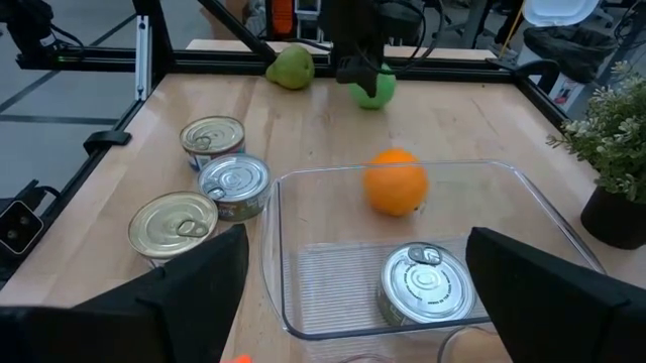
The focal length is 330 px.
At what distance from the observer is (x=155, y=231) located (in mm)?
312

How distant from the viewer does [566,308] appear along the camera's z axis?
66 mm

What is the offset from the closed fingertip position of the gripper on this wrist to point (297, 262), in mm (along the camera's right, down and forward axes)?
(-39, 64, 232)

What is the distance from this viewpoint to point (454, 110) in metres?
0.58

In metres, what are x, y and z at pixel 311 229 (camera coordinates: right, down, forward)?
(-0.015, 0.053, 0.375)

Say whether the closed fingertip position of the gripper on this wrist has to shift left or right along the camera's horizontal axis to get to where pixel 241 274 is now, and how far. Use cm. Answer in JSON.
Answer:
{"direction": "left", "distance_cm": 3.5}

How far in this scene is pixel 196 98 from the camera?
1.893 feet

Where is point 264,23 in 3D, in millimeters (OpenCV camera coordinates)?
(-460, -1231, 2497)

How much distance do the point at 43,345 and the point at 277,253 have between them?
0.32 metres

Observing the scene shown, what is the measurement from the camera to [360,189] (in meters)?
0.43

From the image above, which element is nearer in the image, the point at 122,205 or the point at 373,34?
the point at 122,205

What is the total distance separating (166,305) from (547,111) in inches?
26.91

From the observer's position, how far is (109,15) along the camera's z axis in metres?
3.00

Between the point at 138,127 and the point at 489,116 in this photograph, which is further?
the point at 489,116

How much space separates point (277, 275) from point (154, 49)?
20.21 inches

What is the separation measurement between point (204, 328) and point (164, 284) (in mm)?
18

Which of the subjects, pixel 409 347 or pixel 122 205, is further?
pixel 122 205

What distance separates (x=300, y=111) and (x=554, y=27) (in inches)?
77.20

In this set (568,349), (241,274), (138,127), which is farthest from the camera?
(138,127)

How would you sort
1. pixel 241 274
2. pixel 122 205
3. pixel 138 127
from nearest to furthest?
pixel 241 274
pixel 122 205
pixel 138 127

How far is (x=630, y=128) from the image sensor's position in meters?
0.29

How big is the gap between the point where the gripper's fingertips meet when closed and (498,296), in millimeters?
44

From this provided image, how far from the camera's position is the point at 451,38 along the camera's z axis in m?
2.60

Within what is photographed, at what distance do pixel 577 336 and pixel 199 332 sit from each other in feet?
0.26

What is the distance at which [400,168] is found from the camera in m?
0.37

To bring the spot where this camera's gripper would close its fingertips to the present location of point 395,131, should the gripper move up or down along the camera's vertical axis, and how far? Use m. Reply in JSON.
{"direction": "up", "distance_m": 0.102}

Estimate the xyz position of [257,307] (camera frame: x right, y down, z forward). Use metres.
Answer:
(-0.063, 0.116, 0.305)
